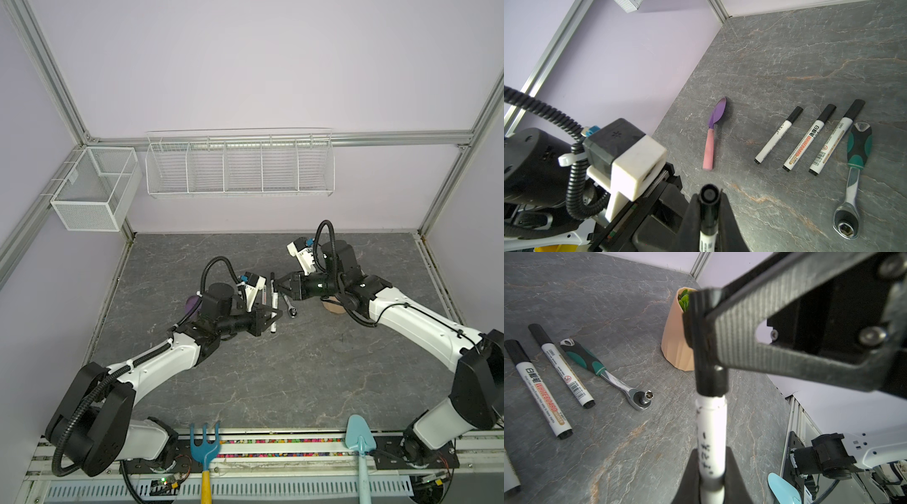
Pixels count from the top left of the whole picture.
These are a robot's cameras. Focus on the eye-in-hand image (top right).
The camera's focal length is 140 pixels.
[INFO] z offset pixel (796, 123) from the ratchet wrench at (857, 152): 7.8 centimetres
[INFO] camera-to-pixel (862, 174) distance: 20.2 centimetres
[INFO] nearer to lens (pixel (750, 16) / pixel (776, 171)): pixel (776, 171)
